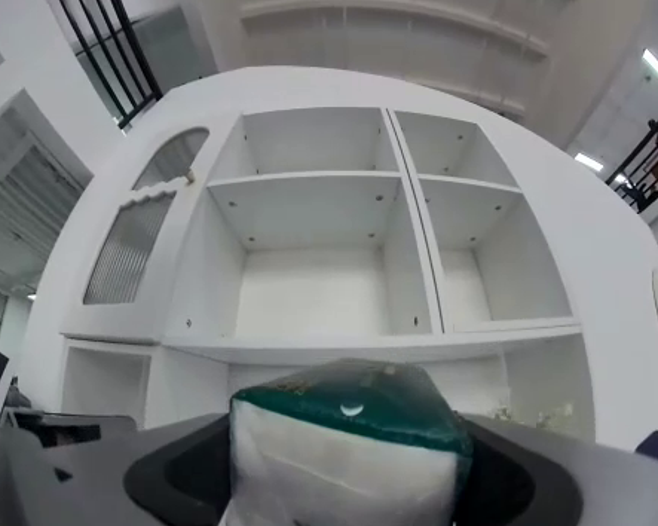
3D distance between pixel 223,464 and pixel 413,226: 14.6 in
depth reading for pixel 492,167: 20.1 in
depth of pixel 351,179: 16.9 in
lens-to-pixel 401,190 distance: 16.4 in
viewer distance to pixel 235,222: 20.6 in
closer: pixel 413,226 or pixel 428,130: pixel 413,226
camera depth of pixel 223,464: 2.2 in
